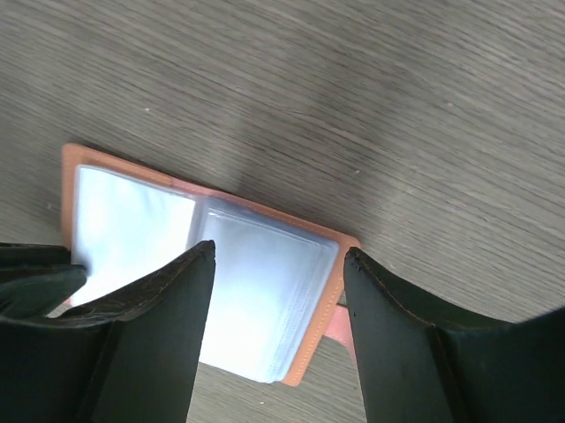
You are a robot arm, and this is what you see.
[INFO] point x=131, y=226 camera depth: 7.0 inches
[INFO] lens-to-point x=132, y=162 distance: 7.0 inches
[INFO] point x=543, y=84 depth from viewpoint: 5.6 inches
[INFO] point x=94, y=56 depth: 6.4 inches
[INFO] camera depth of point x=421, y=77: 5.8 inches
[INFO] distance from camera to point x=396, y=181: 6.4 inches
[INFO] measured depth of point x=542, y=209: 6.2 inches
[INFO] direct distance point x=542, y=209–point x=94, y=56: 8.7 inches
